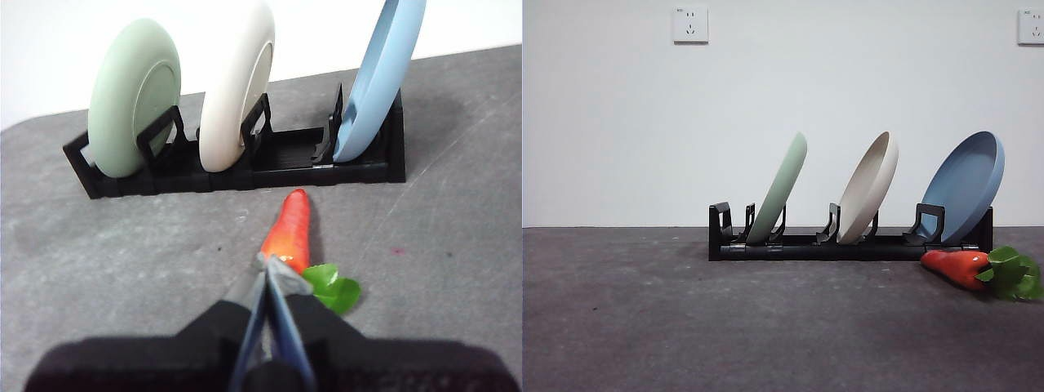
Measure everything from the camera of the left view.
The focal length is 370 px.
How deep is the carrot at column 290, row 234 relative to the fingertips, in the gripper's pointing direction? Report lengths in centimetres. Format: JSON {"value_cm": 15}
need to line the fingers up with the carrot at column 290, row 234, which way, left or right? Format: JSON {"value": "right"}
